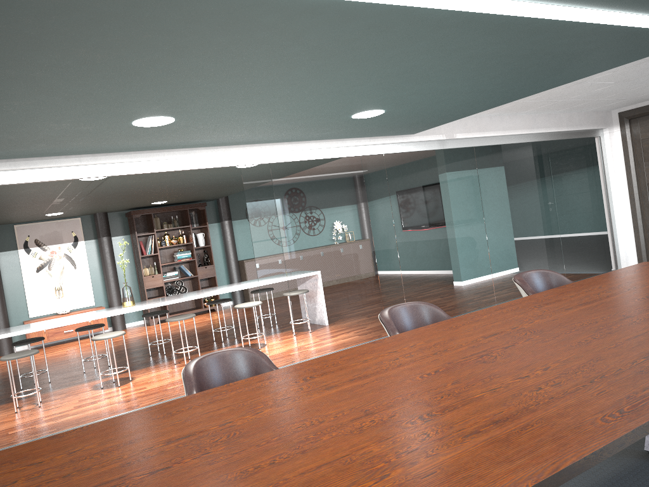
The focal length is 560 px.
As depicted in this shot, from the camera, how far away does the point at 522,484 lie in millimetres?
1114

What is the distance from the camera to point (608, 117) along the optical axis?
743 centimetres

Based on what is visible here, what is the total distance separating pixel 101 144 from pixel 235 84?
1445 mm

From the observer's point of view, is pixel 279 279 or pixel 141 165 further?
pixel 279 279

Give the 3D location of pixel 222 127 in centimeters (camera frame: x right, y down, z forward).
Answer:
(-70, -79, 386)

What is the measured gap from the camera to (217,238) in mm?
10796

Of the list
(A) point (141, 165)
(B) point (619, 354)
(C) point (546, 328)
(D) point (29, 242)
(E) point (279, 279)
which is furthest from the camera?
(D) point (29, 242)

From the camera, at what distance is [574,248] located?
7081 millimetres

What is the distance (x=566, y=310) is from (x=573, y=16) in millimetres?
1325

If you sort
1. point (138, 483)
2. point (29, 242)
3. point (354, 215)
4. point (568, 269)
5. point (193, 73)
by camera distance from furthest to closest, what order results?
point (29, 242)
point (568, 269)
point (354, 215)
point (193, 73)
point (138, 483)

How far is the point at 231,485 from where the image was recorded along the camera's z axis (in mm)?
1309

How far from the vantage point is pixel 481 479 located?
45.8 inches

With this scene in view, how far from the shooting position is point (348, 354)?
2420mm

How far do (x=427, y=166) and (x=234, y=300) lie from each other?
19.3ft

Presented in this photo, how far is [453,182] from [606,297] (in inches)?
134

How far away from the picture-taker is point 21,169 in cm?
394

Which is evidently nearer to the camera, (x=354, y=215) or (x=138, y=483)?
(x=138, y=483)

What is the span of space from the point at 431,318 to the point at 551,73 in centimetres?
186

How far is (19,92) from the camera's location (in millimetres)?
2429

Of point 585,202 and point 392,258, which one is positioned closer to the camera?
point 392,258

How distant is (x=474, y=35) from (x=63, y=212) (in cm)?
751

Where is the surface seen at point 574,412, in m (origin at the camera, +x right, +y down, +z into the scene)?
(0.64, 0.43, 1.43)

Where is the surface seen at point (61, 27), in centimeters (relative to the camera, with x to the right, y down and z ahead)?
(-85, -70, 182)
